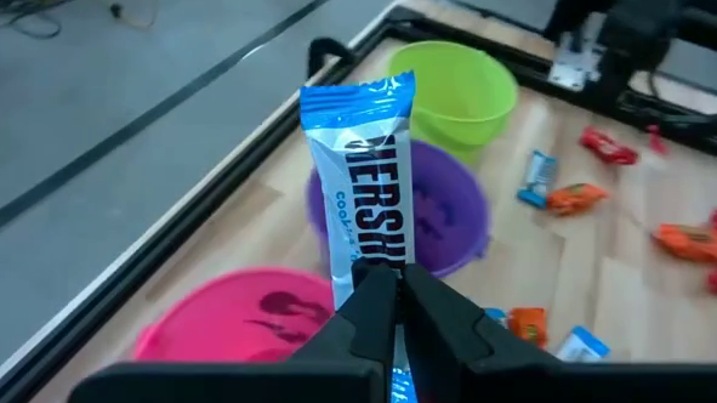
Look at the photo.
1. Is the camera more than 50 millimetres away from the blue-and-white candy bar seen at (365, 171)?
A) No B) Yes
B) Yes
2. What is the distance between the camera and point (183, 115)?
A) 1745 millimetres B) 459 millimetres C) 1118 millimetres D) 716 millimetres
A) 1745 millimetres
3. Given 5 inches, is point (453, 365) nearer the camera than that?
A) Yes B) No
A) Yes
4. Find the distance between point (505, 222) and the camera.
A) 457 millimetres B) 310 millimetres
A) 457 millimetres
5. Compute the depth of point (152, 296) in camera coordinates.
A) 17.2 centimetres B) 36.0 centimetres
B) 36.0 centimetres
